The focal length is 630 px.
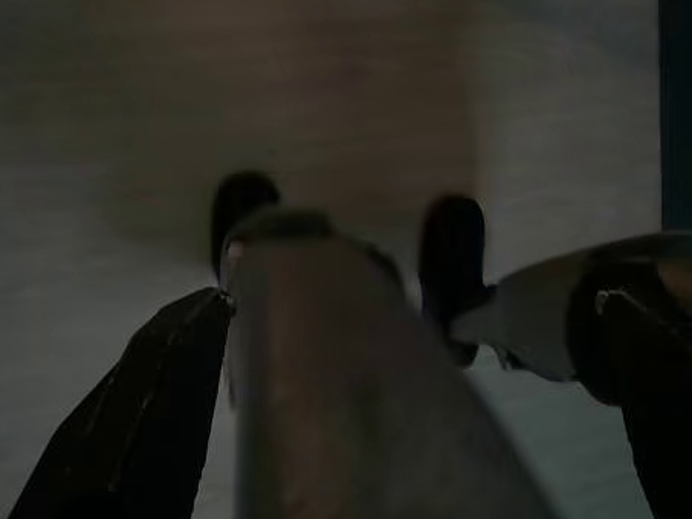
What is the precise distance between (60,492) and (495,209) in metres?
0.59

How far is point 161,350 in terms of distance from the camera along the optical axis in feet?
0.28

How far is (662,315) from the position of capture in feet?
0.31

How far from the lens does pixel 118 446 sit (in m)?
0.07

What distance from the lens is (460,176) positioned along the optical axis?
2.014 feet

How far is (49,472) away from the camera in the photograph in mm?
72

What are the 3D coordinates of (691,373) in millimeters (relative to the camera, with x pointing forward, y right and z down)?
(82, 47, 15)

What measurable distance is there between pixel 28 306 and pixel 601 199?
565mm

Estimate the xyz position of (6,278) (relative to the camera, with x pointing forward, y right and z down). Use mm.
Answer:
(549, -293, 16)

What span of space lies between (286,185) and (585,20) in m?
0.35

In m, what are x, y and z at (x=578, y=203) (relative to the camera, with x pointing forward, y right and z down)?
(0.640, 0.243, -0.058)

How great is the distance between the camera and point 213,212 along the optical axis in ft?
1.88

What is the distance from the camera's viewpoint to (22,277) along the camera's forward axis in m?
0.55

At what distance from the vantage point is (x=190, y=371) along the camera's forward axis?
0.09m

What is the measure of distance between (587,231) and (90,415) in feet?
2.10

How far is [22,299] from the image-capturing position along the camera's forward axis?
555mm
